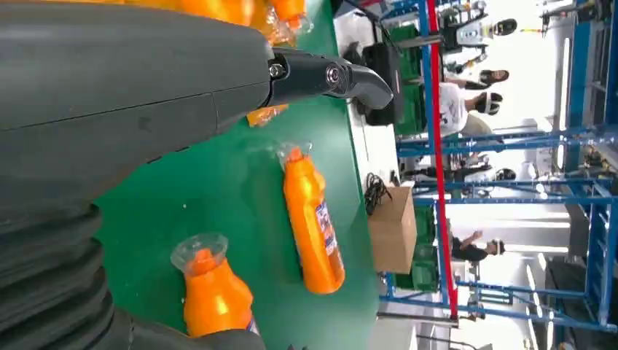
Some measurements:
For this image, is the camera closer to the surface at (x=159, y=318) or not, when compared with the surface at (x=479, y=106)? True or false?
True
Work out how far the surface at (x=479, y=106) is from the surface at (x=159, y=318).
2523 mm
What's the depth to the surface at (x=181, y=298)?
375 mm
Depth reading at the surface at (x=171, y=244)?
367 mm
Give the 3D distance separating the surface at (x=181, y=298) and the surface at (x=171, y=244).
68 mm
